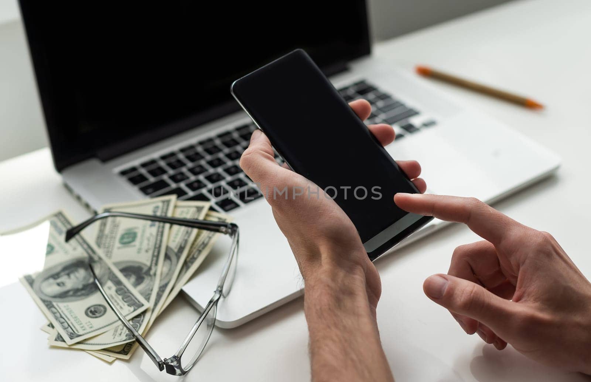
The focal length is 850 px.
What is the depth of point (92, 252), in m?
0.667
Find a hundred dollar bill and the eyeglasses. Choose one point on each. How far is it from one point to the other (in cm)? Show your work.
Hundred dollar bill: pixel (132, 261), depth ≈ 65.6 cm
Eyeglasses: pixel (207, 313), depth ≈ 59.5 cm
Offset in the image plane ≈ 7.2 cm
Depth offset = 65.6 - 59.5 = 6.1 cm
Total distance = √(offset in the image plane² + depth offset²) = √(7.2² + 6.1²) = 9.4 cm
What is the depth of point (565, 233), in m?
0.659
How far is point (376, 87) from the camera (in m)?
0.855
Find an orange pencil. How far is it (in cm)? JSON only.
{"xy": [478, 88], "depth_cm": 86.6}
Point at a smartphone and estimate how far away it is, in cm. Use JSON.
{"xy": [330, 146], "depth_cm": 61.2}
